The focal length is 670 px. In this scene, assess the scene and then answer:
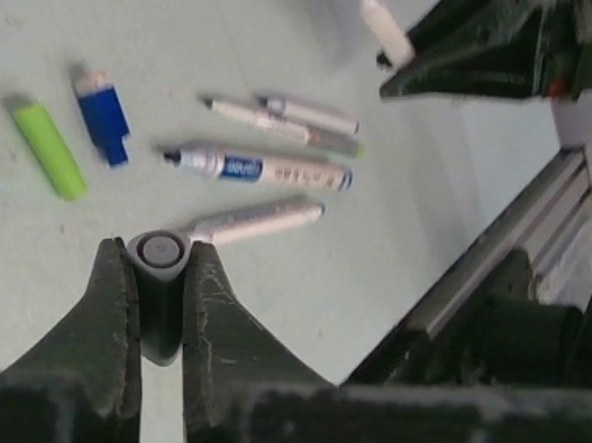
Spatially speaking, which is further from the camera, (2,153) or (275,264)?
(275,264)

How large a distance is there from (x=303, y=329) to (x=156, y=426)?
11.3cm

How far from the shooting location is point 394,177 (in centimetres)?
46.8

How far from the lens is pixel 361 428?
0.115 feet

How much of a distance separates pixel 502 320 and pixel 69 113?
36.5 centimetres

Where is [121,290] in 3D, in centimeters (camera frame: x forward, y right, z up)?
(10.7, -2.8, -1.1)

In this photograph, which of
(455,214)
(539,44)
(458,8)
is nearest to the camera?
(539,44)

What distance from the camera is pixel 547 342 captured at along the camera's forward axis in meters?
0.49

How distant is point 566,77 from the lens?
35.0 cm

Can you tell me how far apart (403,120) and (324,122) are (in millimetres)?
102

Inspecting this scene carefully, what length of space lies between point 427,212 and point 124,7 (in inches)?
11.22

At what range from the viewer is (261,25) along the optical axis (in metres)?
0.36

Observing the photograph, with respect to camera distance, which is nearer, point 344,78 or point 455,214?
point 344,78

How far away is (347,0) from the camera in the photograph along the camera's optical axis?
43.4 centimetres

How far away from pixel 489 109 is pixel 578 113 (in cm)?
20.3

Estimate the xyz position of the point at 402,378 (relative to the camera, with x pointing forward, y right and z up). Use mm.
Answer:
(452, 64, -99)

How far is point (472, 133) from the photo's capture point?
0.57m

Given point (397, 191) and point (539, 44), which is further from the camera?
point (397, 191)

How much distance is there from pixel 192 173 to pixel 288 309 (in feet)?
0.33

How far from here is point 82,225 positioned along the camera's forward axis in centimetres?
26.9

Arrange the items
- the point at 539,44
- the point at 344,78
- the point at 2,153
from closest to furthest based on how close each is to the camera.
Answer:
1. the point at 2,153
2. the point at 539,44
3. the point at 344,78

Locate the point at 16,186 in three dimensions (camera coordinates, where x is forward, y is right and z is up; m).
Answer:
(0.245, -0.108, 0.013)

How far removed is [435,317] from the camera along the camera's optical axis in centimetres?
48.9
